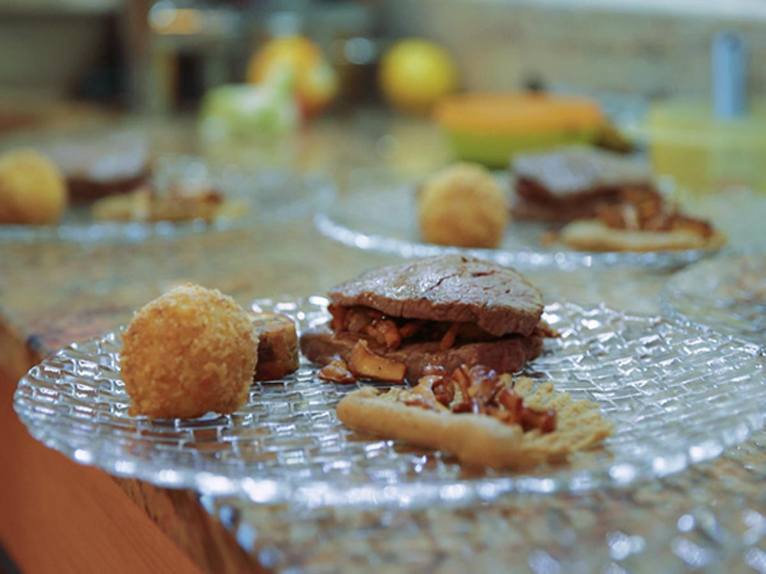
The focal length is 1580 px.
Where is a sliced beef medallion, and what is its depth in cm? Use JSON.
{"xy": [436, 316], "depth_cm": 60.1}
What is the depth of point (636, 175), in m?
0.931
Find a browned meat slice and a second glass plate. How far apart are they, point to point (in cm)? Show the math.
Browned meat slice: at (429, 352), depth ≈ 60.3 cm
Second glass plate: at (516, 248), depth ≈ 84.9 cm
Offset across the image ≈ 7.1 cm
Depth offset = 84.9 - 60.3 = 24.6 cm
Total distance = sqrt(offset across the image^2 + depth offset^2) = sqrt(7.1^2 + 24.6^2) = 25.6 cm
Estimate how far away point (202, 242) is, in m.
0.922
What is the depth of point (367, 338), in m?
0.617
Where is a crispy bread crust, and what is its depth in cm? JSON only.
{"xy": [481, 428], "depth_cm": 51.8}
